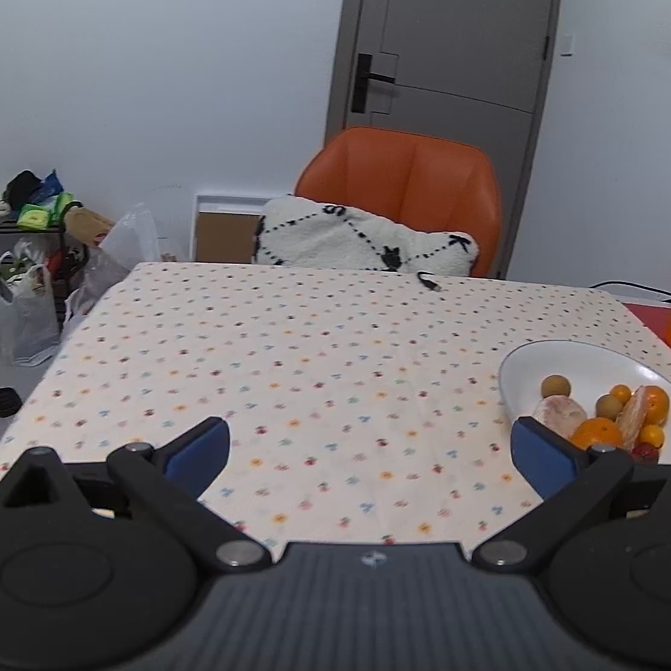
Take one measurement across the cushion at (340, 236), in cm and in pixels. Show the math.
Actual span ~ 46.8 cm
Edges: (261, 227), (478, 253)
Span in the image = sqrt((478 - 261)**2 + (253 - 227)**2) = 219 px
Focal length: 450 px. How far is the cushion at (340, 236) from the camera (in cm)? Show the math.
Distance = focal length * actual span / span in the image = 450 * 46.8 / 219 = 96.2 cm
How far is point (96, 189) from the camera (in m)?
1.556
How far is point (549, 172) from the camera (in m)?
1.660
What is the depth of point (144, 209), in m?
1.463
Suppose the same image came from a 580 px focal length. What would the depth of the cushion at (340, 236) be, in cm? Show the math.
Distance = focal length * actual span / span in the image = 580 * 46.8 / 219 = 123.9 cm
